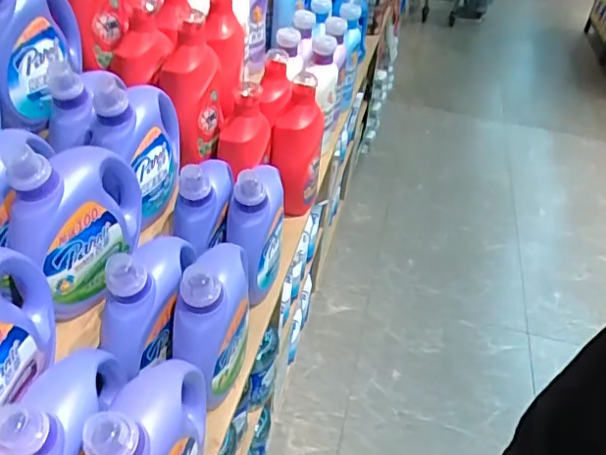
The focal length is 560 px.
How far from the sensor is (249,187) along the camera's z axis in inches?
39.33

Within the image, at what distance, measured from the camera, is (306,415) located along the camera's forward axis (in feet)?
6.314

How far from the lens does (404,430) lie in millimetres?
1909

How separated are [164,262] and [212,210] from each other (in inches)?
6.36

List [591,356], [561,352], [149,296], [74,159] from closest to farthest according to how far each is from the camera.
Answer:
[591,356], [149,296], [74,159], [561,352]

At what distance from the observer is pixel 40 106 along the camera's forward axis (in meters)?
1.052

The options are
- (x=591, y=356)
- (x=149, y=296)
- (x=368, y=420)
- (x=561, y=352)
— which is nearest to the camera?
(x=591, y=356)

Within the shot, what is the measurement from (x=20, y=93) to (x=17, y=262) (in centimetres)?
45.7

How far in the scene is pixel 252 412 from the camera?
1.342 m

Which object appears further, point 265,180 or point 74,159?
point 265,180

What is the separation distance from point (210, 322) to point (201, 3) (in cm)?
111.3

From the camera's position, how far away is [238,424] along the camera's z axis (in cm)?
117.2

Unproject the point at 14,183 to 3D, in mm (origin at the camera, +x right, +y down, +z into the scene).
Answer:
(-397, -60, 772)

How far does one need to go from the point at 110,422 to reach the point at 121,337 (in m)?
0.248

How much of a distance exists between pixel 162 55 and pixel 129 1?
129mm

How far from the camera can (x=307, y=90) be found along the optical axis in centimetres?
129.2

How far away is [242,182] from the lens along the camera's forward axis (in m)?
1.004

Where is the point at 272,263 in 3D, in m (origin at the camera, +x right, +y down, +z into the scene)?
(-0.062, 0.072, 1.127)

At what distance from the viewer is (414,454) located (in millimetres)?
1871

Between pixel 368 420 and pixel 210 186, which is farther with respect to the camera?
pixel 368 420

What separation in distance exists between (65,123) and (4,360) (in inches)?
19.27

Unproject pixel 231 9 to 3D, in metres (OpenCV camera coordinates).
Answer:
(-0.172, -0.529, 1.360)

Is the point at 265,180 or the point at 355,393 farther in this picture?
the point at 355,393
